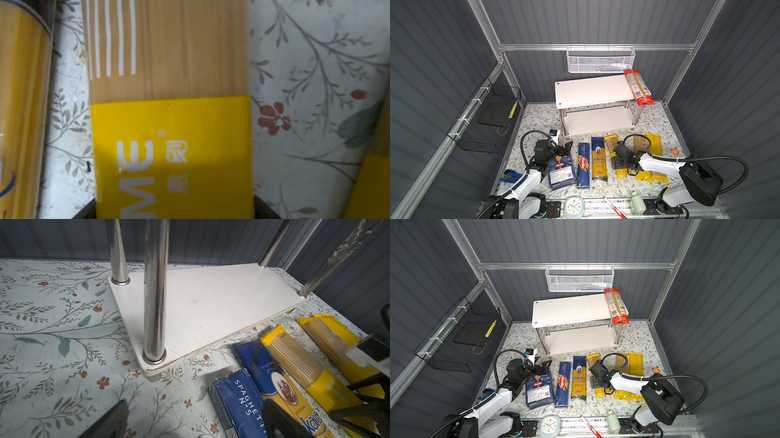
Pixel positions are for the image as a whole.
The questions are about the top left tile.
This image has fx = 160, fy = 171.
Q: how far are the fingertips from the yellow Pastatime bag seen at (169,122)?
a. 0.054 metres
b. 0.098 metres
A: a
